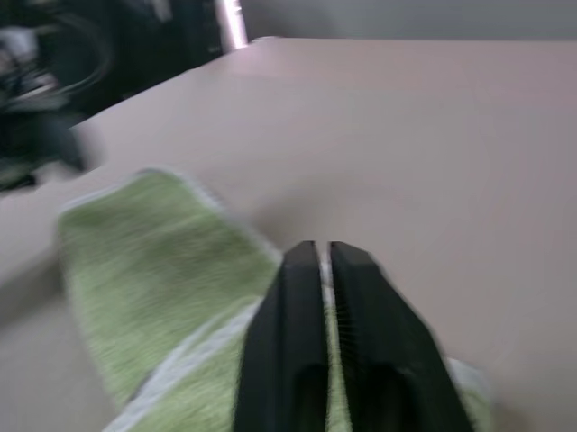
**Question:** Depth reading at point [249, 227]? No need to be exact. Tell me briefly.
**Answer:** About 25 cm from the camera.

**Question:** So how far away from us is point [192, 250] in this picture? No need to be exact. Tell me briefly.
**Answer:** 24 cm from the camera.

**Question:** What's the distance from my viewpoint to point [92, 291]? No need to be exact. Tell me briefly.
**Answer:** That's 24 cm.

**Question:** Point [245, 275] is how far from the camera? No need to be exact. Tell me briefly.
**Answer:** Point [245, 275] sits about 21 cm away.

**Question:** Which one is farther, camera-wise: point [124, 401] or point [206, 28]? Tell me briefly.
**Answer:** Point [206, 28] is deeper.

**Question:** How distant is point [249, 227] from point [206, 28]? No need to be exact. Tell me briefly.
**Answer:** Around 72 cm, point to point.

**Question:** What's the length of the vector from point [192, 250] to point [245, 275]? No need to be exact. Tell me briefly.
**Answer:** The distance is about 5 cm.

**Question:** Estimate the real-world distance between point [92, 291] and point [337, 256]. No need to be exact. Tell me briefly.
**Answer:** My estimate is 21 cm.

